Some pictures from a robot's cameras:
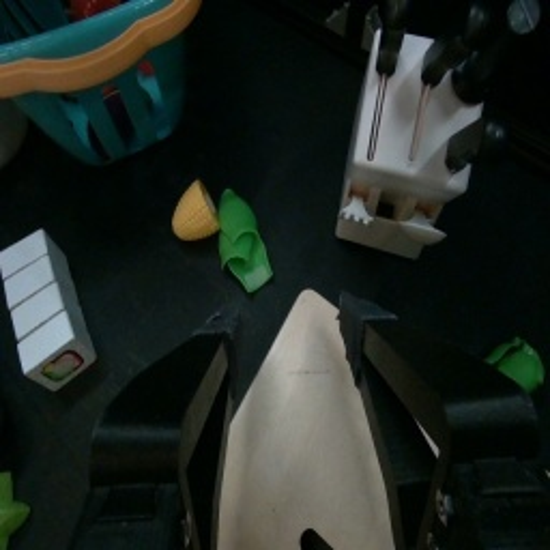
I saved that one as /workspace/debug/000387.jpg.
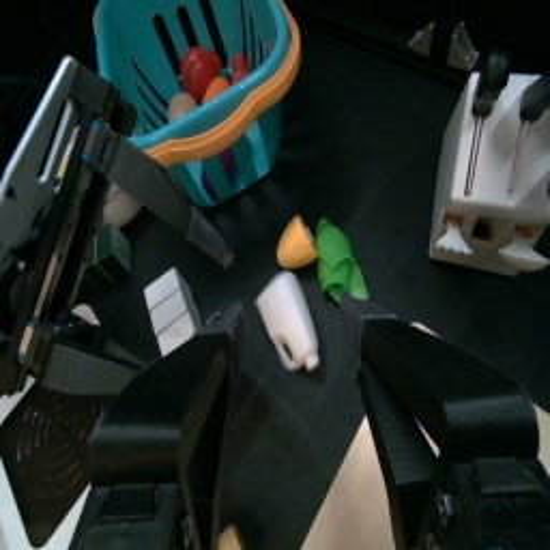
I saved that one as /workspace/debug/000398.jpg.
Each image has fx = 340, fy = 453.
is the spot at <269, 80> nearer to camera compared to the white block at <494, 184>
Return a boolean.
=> false
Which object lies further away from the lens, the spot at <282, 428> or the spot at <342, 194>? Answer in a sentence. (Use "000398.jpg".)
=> For the spot at <282, 428> versus the spot at <342, 194>, the deeper object is the spot at <342, 194>.
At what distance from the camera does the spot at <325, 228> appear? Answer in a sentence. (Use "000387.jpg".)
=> The distance between the lens and the spot at <325, 228> is 306 mm.
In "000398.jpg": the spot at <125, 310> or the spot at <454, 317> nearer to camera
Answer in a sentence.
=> Looking at the spot at <125, 310> and the spot at <454, 317>, the camera sits closer to the spot at <454, 317>.
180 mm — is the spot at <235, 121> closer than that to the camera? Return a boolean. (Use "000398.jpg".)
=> false
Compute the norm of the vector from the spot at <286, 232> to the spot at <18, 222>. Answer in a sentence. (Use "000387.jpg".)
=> Between the spot at <286, 232> and the spot at <18, 222>, the distance is 255 mm.
